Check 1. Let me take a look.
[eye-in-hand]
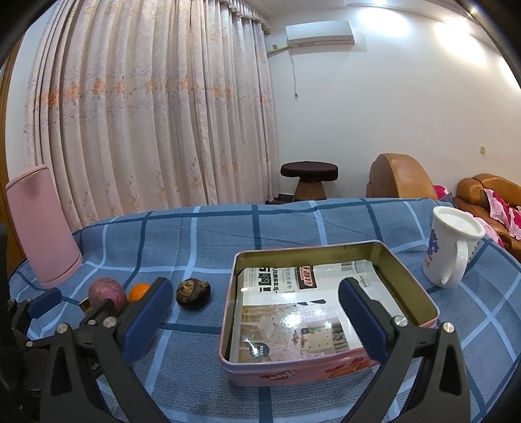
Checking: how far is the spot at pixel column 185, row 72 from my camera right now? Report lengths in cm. 100.9
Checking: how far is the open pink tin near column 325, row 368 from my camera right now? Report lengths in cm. 11.4
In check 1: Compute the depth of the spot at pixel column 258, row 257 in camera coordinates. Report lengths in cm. 25.1
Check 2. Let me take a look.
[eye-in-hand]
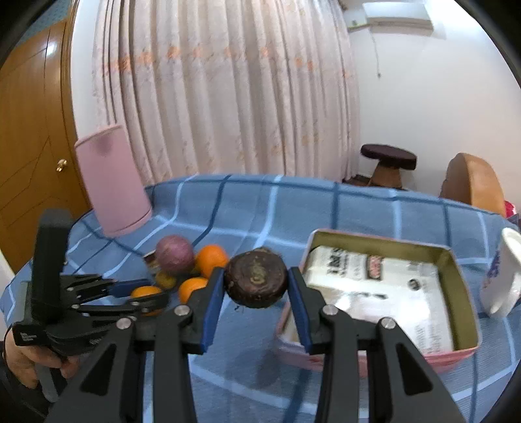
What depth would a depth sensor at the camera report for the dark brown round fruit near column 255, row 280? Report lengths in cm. 10.6
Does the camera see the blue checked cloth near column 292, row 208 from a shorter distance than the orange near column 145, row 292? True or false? False.
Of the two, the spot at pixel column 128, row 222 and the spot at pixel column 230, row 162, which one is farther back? spot at pixel column 230, row 162
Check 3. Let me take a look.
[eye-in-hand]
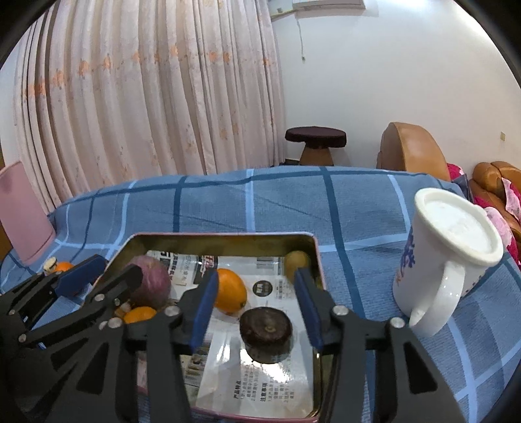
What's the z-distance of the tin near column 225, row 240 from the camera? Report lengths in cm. 19.5
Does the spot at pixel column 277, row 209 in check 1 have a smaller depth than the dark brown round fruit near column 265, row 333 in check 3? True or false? False.
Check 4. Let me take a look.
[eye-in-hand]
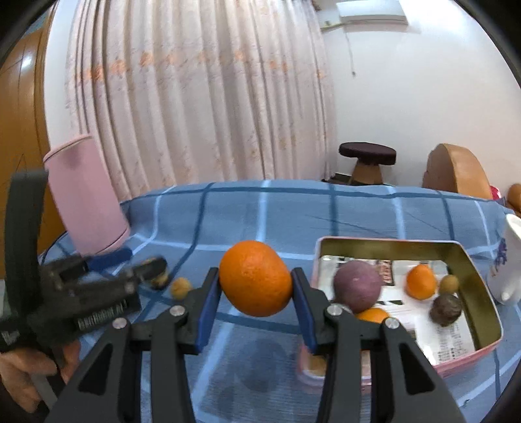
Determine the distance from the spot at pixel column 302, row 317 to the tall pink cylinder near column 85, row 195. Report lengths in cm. 37.3
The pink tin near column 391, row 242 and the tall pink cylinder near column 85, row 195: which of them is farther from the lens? tall pink cylinder
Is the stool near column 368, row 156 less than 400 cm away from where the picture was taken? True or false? True.
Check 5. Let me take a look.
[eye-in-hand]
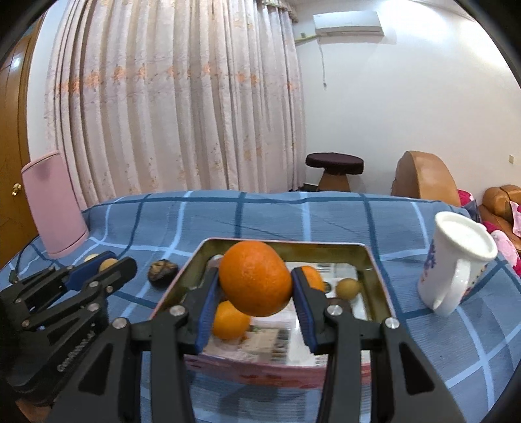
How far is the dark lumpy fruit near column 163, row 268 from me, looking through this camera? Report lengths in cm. 23.1
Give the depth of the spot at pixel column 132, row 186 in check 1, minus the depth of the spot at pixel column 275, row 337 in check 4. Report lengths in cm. 83.3
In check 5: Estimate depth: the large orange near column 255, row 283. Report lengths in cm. 9.7
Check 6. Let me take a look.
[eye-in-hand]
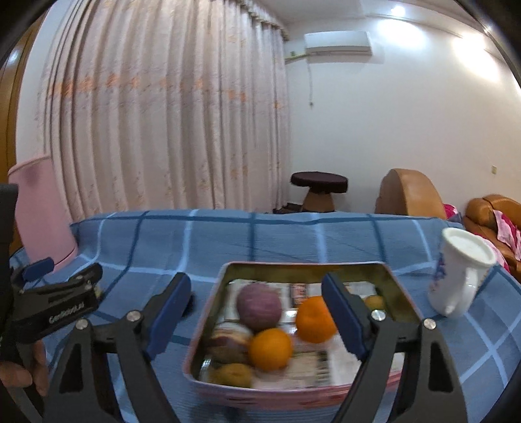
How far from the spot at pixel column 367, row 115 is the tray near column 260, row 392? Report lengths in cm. 251.9
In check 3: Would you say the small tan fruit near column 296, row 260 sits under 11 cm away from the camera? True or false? False.
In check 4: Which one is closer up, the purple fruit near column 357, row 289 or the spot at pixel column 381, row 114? purple fruit near column 357, row 289
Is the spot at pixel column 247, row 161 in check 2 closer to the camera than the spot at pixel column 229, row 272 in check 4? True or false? False.
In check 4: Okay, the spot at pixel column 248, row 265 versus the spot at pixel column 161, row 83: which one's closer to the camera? spot at pixel column 248, row 265
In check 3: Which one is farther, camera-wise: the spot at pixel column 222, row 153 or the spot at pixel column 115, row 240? spot at pixel column 222, row 153
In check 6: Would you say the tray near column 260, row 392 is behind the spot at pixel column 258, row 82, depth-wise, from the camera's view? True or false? False.
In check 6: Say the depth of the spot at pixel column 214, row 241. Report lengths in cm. 30.4
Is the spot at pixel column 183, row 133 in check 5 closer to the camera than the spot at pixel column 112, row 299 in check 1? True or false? False.
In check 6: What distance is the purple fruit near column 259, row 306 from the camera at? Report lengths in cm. 16.5
